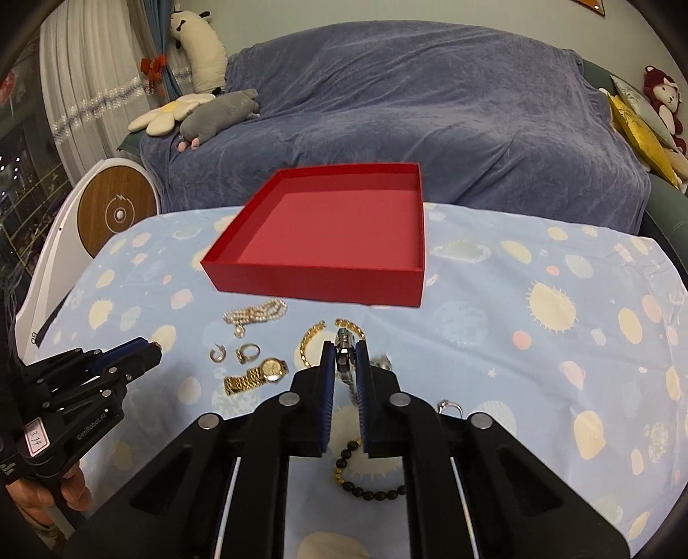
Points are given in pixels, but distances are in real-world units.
Please determine how far apart point (263, 219) and point (423, 349) are. Round it. Answer in a sentence. I get 12 inches.
Please determine how far apart point (418, 124) and point (264, 330) are. Round it. Answer in a sentence. I get 30 inches.
Please determine how far apart point (515, 432) and point (380, 299) are. Round it. Answer in a sentence. I get 7 inches.
Say whether point (263, 219) sits closer to the lens than point (423, 349) does. (yes/no) no
how much behind point (515, 432) is point (444, 67)
Round it. Tell me briefly. Roughly 26 inches.
